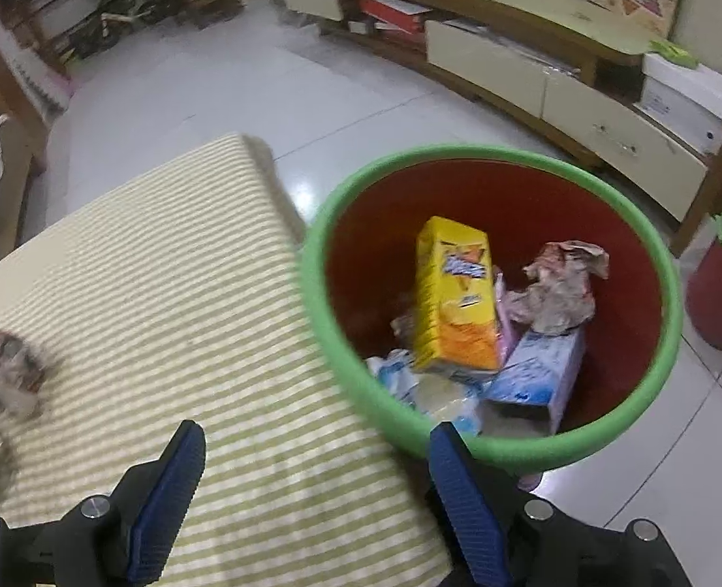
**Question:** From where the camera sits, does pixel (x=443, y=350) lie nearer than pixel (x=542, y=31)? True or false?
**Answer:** true

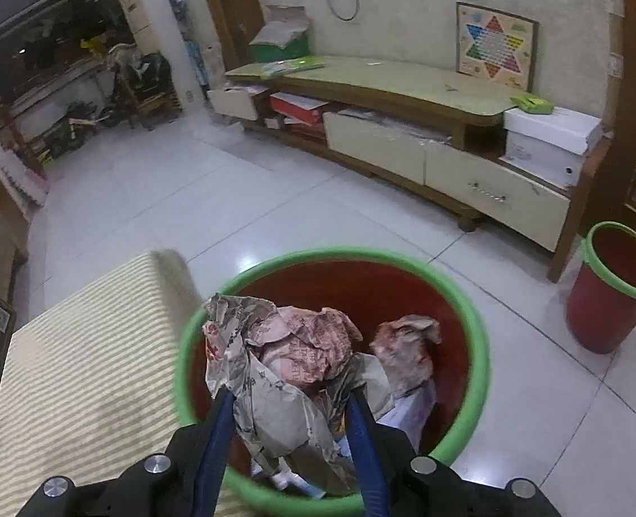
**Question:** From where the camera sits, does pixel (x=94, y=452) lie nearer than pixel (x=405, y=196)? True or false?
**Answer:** true

